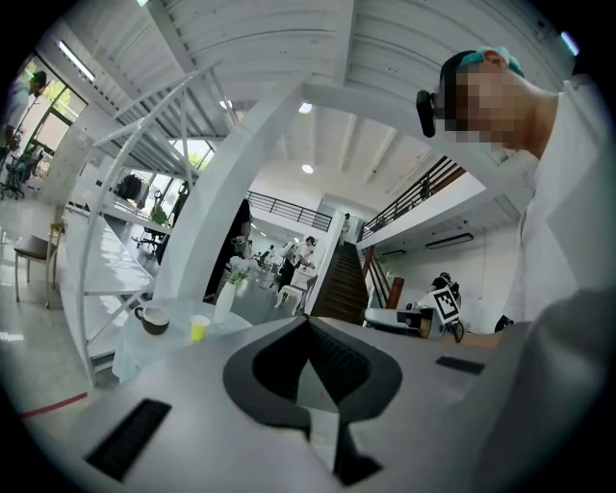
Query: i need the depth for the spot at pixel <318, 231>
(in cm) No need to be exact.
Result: Around 587 cm.
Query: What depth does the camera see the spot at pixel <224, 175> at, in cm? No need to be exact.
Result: It's about 70 cm away.
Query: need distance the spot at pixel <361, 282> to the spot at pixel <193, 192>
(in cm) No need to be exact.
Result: Roughly 377 cm.
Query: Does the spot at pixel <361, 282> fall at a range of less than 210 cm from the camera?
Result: No
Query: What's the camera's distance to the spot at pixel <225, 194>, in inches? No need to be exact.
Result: Its depth is about 29 in.
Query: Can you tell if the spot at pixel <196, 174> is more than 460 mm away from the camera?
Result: Yes
